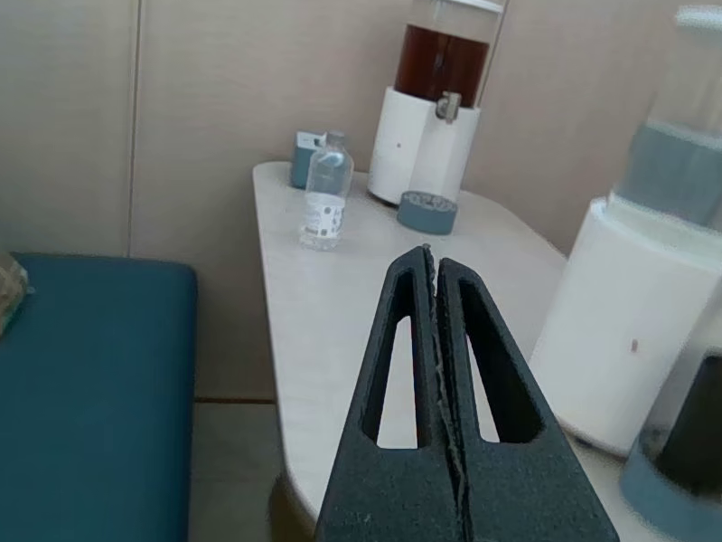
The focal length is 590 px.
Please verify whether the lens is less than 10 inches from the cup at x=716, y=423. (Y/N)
N
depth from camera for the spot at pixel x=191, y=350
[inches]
48.0 inches
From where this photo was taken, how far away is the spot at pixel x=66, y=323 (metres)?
1.174 metres
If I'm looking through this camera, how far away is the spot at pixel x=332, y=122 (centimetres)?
147.7 centimetres
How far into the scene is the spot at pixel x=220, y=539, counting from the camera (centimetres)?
130.2 centimetres
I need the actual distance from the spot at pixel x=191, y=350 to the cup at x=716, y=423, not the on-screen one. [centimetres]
97.4 centimetres
